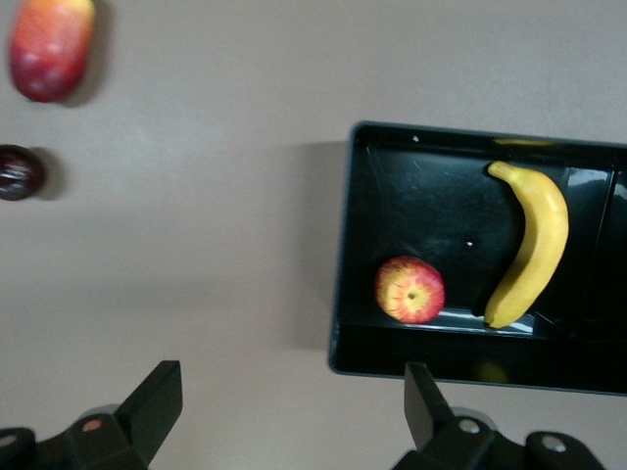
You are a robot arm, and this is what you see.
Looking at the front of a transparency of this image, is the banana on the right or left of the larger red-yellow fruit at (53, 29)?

Right

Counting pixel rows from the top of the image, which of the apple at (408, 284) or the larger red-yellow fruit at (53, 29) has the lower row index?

The larger red-yellow fruit

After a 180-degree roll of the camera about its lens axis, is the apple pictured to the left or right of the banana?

Right

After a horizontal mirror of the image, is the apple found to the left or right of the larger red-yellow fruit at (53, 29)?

Left

